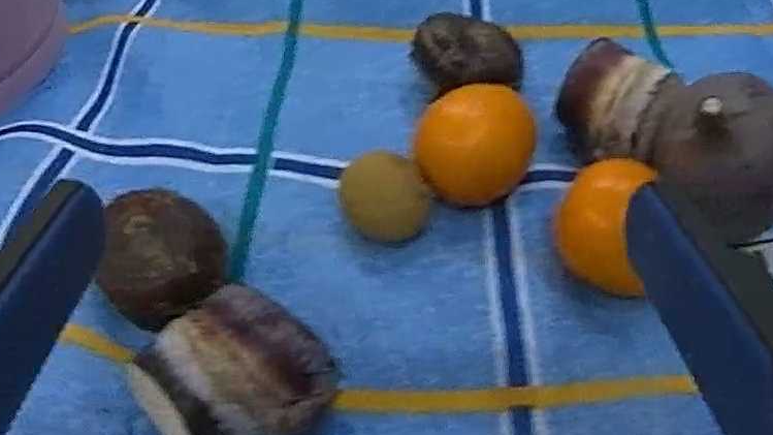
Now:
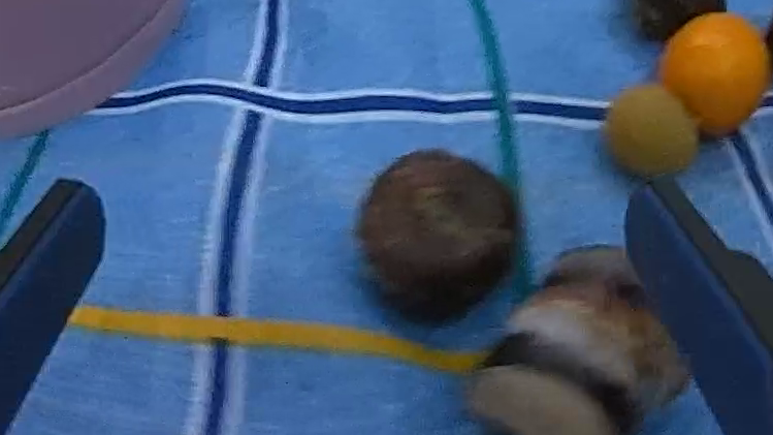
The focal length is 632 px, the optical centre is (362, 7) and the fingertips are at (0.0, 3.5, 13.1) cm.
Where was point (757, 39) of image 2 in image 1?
[532, 111]
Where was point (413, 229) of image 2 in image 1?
[119, 249]
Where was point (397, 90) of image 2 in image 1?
[182, 141]
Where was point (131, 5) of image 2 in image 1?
out of view
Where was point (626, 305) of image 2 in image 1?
[228, 335]
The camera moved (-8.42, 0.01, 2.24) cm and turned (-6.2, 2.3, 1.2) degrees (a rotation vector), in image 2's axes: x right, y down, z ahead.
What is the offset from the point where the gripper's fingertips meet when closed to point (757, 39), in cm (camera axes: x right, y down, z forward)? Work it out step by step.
In image 1: (532, 111)
Lens distortion: too large to triangulate
Depth: about 17.3 cm
Right of the camera: about 12.6 cm
Down from the camera: about 1.0 cm
From the fingertips = (right, down, depth) - fingertips = (12.6, 1.0, 17.3) - (0.0, 3.5, 13.1) = (12.6, -2.5, 4.2) cm
Between the fingers? no
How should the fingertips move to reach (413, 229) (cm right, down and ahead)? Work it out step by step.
In image 1: (119, 249)
Lens distortion: too large to triangulate
Depth: about 13.8 cm
Right of the camera: about 1.2 cm
Down from the camera: about 5.1 cm
From the fingertips = (right, down, depth) - fingertips = (1.2, 5.1, 13.8) - (0.0, 3.5, 13.1) = (1.2, 1.6, 0.7) cm
Between the fingers? maybe
